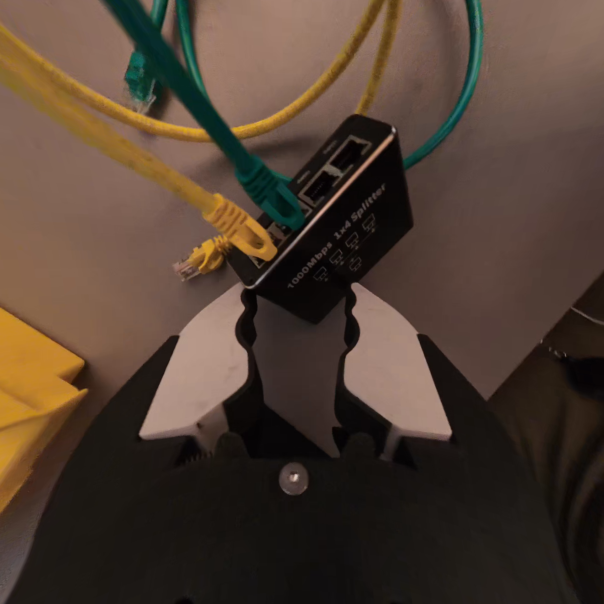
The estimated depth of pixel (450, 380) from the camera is 75 millimetres.
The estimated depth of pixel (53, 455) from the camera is 173 millimetres.
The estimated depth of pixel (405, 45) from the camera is 148 millimetres.
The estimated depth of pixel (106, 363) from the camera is 166 millimetres.
